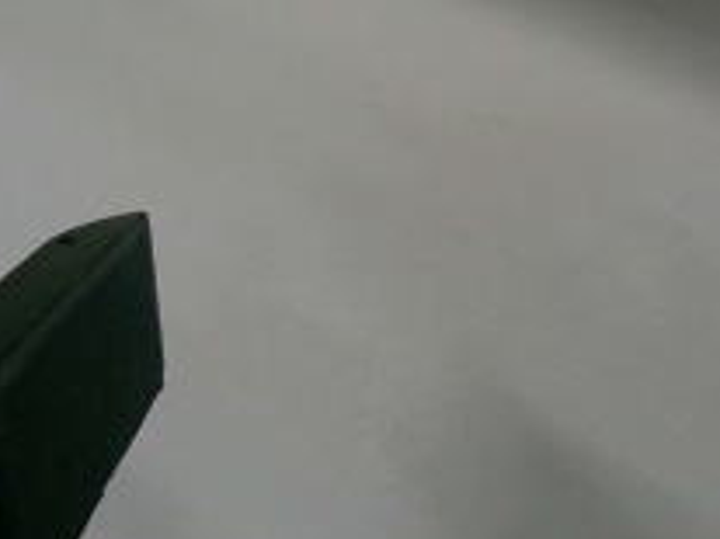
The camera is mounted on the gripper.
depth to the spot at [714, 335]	15 centimetres
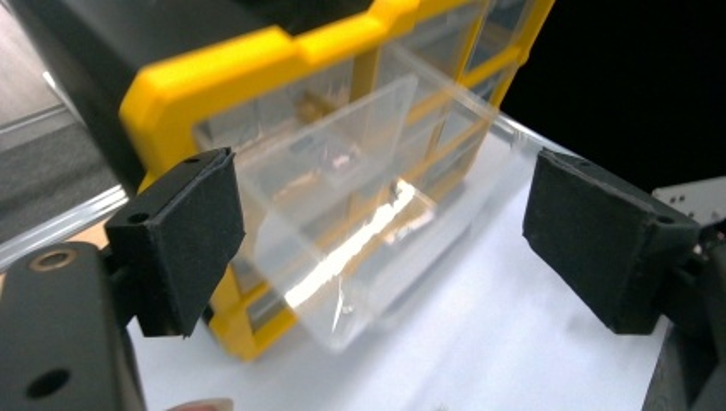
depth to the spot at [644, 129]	69 centimetres
